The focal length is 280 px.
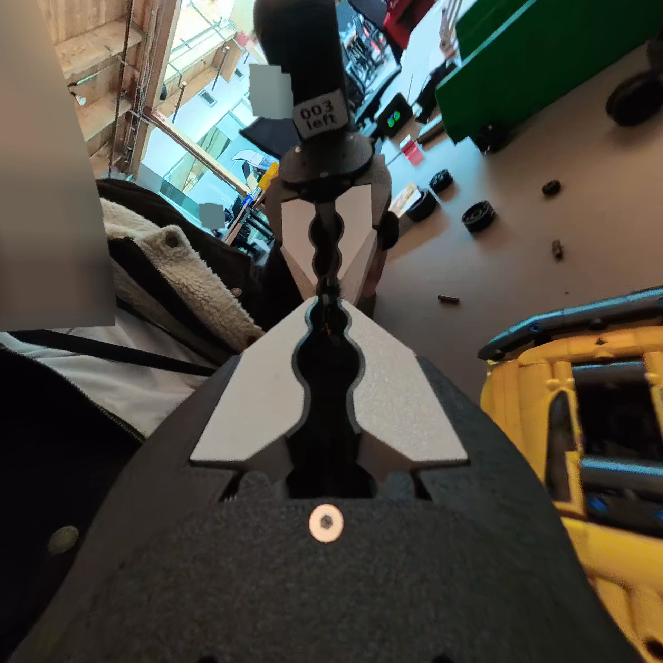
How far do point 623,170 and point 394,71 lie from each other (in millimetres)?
1237

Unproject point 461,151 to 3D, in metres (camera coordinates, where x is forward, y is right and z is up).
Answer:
(0.422, 0.197, 0.274)

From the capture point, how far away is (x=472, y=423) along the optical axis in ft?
0.24

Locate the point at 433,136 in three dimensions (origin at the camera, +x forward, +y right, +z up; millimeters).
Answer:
(519, 191, 364)

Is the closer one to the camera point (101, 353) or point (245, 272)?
point (101, 353)

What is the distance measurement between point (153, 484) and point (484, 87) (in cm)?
46.2

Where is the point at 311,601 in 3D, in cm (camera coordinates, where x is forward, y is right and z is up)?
(4.1, -0.3, -4.0)

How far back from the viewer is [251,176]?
418.1cm

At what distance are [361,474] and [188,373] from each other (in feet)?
0.74

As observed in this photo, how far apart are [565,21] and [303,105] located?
11.29 inches

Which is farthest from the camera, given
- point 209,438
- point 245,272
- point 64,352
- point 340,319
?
point 245,272

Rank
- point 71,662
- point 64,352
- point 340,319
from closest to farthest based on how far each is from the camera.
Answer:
1. point 71,662
2. point 340,319
3. point 64,352

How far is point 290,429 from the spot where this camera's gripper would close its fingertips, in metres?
0.09

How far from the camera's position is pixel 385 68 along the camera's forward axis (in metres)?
4.04

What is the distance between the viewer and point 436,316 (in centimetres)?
29.0

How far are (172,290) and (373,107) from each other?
4.270 feet

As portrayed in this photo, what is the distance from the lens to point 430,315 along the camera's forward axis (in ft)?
0.98

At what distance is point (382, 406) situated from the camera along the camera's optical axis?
0.08 metres

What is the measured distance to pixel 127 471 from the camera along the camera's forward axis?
0.06 meters

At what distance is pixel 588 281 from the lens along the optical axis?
7.86 inches

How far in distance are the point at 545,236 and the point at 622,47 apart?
22.0cm

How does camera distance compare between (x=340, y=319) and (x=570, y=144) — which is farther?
(x=570, y=144)

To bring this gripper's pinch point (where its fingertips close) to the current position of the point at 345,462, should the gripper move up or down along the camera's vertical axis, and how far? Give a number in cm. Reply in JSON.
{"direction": "down", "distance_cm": 14.5}

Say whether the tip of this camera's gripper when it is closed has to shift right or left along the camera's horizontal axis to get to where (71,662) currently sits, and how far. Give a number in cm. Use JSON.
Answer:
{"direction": "left", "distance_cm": 3.3}

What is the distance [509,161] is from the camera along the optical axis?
0.33 metres

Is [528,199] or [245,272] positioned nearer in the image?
[528,199]

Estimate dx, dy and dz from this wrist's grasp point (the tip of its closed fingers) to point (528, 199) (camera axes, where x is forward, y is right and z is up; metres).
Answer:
(0.126, 0.198, 0.117)
